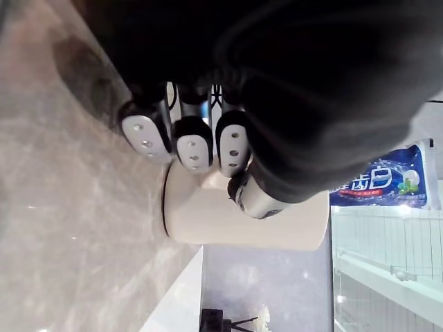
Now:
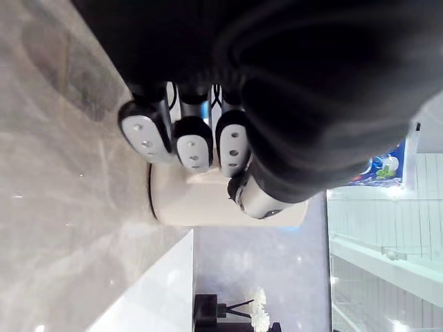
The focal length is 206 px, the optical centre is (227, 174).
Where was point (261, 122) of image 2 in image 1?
on the gripper
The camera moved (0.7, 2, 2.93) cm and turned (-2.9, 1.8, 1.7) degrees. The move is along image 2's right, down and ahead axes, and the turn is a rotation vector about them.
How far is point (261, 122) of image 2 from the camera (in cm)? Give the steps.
In image 1: it moves with the camera, so can't triangulate
Estimated depth ≈ 6.3 cm
